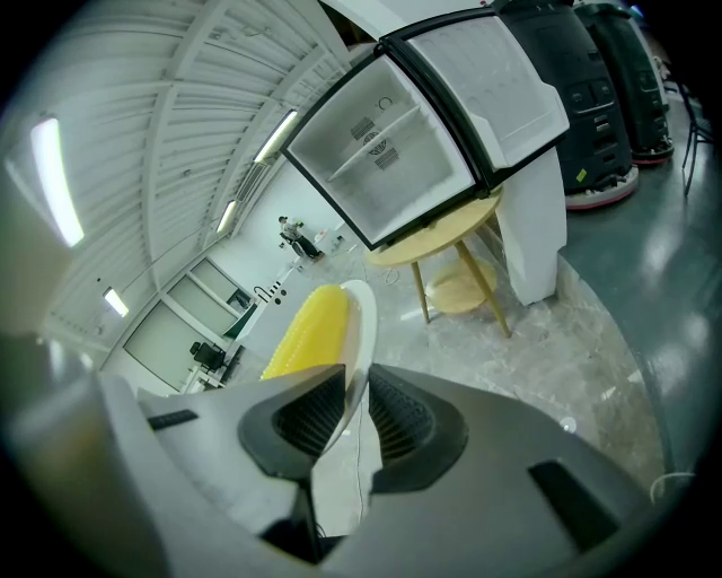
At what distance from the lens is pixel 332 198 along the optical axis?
0.507 m

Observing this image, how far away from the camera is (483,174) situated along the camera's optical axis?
0.336m

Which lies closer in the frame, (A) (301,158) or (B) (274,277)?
(A) (301,158)

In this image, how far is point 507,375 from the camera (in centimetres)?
59.9

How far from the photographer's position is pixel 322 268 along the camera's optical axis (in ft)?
12.912

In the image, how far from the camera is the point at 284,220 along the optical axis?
14.239 ft

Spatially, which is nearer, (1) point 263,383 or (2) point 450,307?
(1) point 263,383

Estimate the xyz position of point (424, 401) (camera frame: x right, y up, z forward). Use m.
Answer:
(0.028, -0.049, 0.063)

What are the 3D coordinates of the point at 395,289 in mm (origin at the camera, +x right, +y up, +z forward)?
(344, -28, 1609)

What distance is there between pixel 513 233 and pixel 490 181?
38.9 cm

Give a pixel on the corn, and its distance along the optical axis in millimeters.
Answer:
[302, 333], 125 millimeters

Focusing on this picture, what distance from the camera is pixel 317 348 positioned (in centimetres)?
12.0

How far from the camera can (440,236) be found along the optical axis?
43.4 centimetres

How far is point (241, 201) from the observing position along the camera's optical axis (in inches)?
143.21

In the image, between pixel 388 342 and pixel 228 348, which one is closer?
pixel 388 342

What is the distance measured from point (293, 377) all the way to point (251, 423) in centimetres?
3.5

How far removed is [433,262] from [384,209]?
0.961m

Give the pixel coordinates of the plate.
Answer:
(359, 322)

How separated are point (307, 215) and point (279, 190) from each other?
3.374 feet
